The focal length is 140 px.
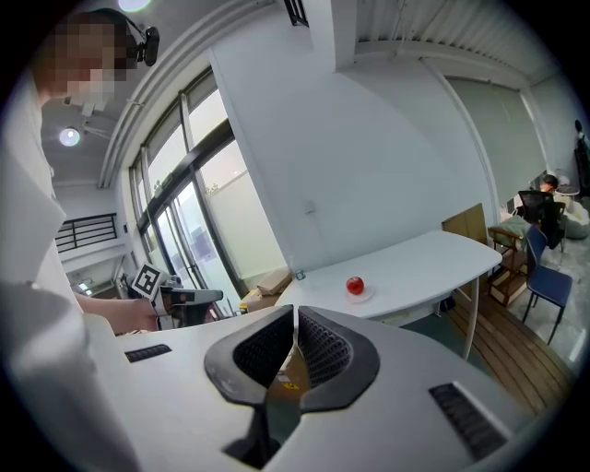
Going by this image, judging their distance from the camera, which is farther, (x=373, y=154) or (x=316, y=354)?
(x=373, y=154)

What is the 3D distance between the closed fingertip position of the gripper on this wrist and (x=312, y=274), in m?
0.967

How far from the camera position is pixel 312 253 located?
1.152 m

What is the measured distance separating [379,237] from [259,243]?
1.201 meters

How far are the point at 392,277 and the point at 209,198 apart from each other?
2.030 m

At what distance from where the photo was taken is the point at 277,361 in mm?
78

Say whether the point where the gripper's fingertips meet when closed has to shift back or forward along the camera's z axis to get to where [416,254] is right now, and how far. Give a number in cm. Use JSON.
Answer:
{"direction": "forward", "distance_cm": 50.8}

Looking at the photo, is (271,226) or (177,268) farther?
(177,268)

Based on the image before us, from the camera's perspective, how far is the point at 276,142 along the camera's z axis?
1.047m

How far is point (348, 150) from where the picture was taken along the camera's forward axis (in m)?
0.945

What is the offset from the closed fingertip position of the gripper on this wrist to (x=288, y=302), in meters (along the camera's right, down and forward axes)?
(-0.042, 0.328, 0.660)

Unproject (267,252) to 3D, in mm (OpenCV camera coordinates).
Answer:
(-321, 167, 1539)

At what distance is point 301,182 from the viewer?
3.511 ft

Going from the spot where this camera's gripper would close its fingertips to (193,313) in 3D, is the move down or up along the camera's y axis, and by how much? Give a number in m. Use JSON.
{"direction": "down", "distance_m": 0.110}

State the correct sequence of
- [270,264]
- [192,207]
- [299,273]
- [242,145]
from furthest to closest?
[192,207] → [270,264] → [242,145] → [299,273]

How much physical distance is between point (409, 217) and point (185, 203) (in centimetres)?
267.8

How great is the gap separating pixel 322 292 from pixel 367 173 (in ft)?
2.999

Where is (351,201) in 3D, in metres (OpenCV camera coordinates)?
(0.424, -0.276, 1.014)

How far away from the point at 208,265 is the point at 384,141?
2455 mm

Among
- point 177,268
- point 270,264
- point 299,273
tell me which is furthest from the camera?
point 177,268

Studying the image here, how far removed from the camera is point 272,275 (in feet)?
3.868

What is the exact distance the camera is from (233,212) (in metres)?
1.568

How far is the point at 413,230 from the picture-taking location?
0.932 meters

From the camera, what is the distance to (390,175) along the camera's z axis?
0.909 m

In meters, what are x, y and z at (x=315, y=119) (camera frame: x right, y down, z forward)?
(0.158, -0.972, 0.944)

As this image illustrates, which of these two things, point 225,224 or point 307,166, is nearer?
point 307,166

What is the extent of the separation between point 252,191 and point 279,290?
1.080 meters
